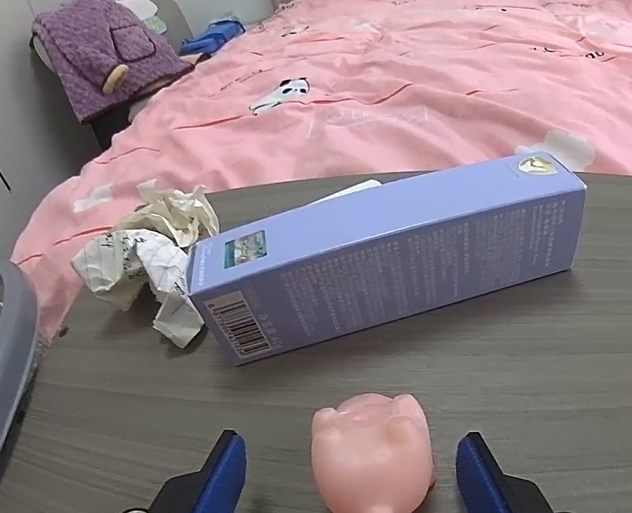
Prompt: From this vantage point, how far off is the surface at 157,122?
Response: around 75.4cm

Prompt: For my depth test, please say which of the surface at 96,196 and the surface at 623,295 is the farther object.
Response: the surface at 96,196

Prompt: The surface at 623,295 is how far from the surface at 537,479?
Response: around 9.1cm

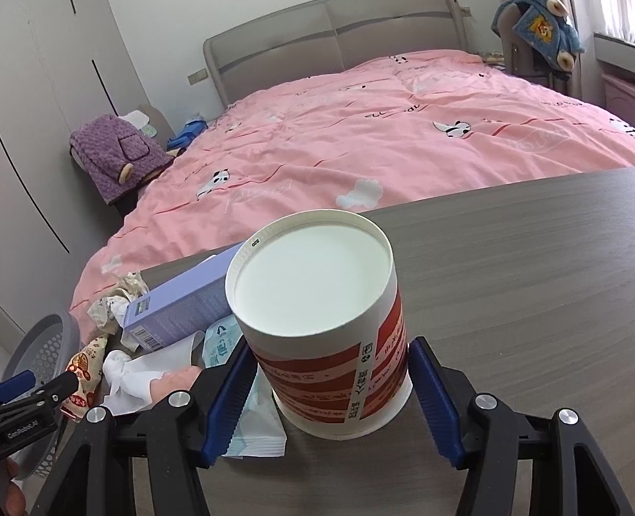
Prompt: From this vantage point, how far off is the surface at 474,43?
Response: around 163.2cm

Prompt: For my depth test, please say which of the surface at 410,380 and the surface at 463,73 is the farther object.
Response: the surface at 463,73

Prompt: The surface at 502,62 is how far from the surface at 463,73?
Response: around 78.3cm

